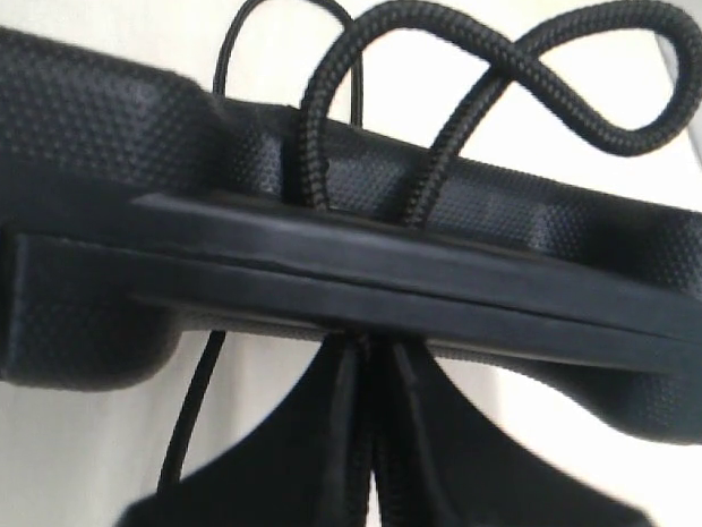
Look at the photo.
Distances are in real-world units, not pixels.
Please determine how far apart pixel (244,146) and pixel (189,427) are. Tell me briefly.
Looks like 19.9 centimeters.
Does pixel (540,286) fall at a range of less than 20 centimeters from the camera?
Yes
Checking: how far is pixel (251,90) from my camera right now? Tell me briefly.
The camera is 34.5 centimeters from pixel (251,90).
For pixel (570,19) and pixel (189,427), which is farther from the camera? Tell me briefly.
pixel (189,427)
